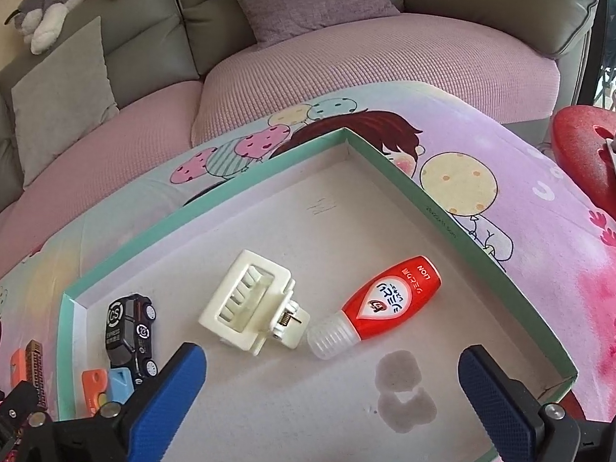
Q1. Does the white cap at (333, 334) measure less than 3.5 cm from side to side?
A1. Yes

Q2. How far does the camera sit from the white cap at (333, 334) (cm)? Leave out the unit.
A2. 14.6

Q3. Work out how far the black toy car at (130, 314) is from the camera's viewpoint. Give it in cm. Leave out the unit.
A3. 17.0

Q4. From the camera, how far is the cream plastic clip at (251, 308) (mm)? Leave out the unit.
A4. 157

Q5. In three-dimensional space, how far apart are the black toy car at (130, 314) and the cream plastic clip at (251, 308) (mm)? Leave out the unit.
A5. 94

